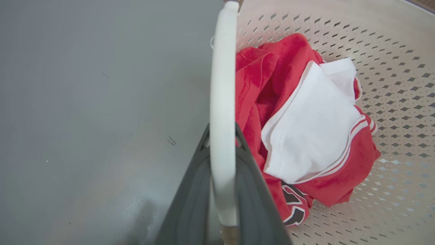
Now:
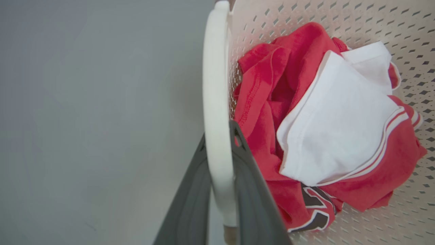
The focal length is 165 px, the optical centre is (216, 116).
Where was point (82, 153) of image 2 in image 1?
[110, 34]
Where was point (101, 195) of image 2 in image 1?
[121, 55]
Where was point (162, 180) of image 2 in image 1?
[153, 51]
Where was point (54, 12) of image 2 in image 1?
out of view
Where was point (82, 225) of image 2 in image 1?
[110, 69]
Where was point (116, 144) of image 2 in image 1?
[128, 31]
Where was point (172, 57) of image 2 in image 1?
out of view
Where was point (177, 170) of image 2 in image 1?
[160, 47]
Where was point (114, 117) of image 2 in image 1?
[127, 18]
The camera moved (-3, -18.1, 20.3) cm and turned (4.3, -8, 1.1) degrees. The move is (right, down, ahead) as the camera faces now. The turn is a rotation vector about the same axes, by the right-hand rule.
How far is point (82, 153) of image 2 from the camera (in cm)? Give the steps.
Same point in image 1: (110, 34)
Lens distortion: too large to triangulate
Depth ~ 17.3 cm
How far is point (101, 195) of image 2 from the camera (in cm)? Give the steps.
Same point in image 1: (121, 55)
Lens distortion: small
Corrected for the turn = (121, 55) rotated by (-4.3, 8, -1.1) degrees = (150, 74)
Disparity in y = 74 - 195 = -121 px
Pixels from centre = 74 - 116 = -42 px
Depth = (focal length * move down - pixels from centre * move ahead) / disparity = (165 * (-18.1) - (-42) * 20.3) / (-121) = (-2986.5 - (-852.6)) / (-121) = -2133.9 / (-121) = 17.6 cm
